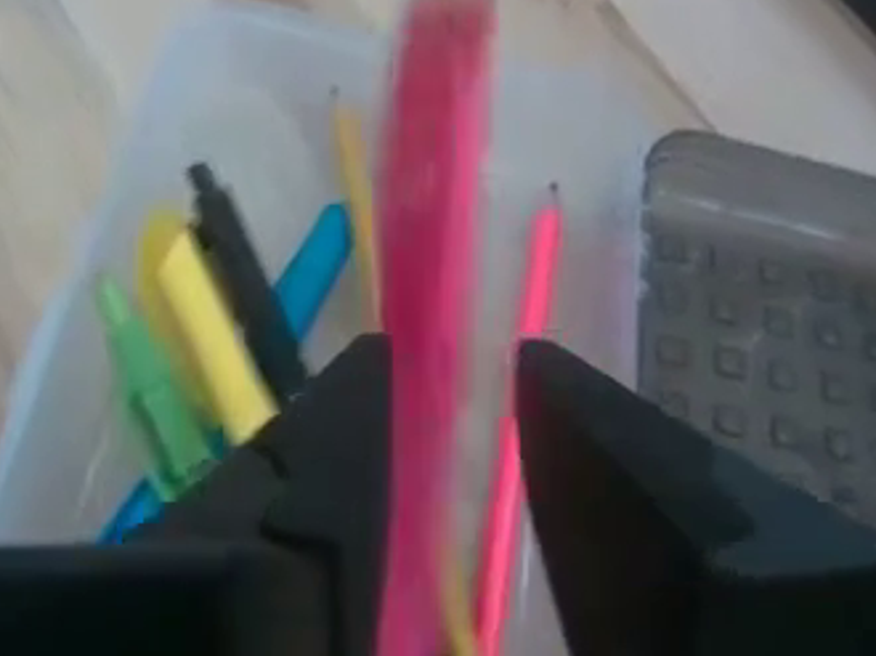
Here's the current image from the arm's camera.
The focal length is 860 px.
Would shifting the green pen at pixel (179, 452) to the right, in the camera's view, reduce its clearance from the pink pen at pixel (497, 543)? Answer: yes
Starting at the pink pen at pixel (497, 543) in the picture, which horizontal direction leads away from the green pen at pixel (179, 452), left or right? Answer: right
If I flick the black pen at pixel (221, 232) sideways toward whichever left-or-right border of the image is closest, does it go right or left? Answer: left
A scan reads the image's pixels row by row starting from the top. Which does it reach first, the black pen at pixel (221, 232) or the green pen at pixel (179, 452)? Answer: the black pen
